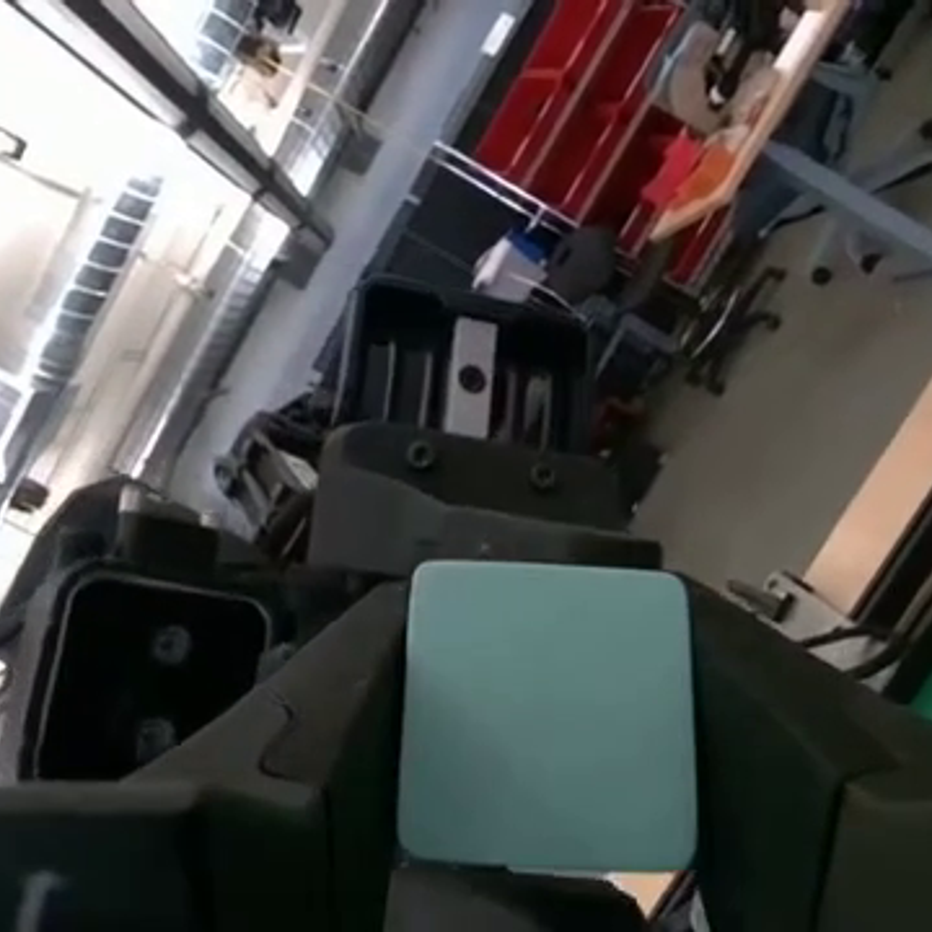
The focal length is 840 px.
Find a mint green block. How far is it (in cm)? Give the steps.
Location: (547, 710)
Edges: (544, 874), (561, 567)
Size in the image = √((561 - 544)² + (874 - 567)²) = 307 px
Real size ≈ 3.0 cm
Distance from the camera = focal length × real size / size in the image = 840 × 3.0 / 307 = 8.2 cm
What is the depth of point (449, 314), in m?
0.194
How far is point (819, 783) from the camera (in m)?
0.061
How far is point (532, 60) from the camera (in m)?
3.787
